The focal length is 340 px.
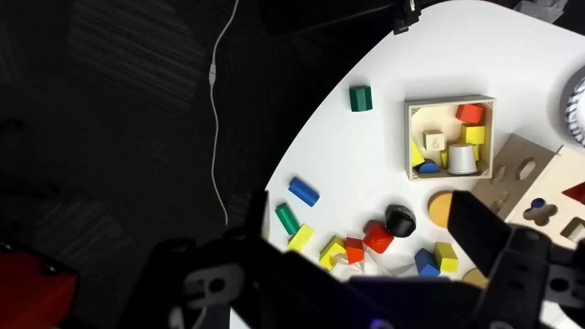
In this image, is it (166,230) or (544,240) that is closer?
(544,240)

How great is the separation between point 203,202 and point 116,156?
47.0 cm

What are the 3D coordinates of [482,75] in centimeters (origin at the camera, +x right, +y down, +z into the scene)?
(31.8, -15.4, 57.0)

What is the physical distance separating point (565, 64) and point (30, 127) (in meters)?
2.035

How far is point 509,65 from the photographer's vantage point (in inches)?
22.08

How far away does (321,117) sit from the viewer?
24.38 inches

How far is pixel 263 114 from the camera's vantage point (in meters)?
1.438

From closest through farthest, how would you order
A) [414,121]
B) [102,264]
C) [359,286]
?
1. [359,286]
2. [414,121]
3. [102,264]

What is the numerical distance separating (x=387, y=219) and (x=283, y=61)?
0.917 metres

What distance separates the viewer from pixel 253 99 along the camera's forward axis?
1424mm

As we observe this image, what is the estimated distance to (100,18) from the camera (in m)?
1.419

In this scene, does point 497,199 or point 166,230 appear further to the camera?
point 166,230

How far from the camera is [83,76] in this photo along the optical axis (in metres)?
1.507

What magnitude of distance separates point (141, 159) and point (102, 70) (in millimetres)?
424

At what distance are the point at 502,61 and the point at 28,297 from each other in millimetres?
1825

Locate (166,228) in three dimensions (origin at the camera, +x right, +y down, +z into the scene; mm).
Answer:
(-643, 312, 1678)

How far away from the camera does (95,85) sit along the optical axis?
1510 mm

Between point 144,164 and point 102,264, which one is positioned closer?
point 144,164

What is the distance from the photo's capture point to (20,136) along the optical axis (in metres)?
1.654

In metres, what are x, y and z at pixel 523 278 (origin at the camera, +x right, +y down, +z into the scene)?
(0.059, 0.029, 0.087)

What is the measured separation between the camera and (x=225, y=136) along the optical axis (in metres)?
1.496

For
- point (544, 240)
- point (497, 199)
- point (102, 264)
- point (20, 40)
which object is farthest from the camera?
point (102, 264)

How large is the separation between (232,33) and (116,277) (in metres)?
1.429
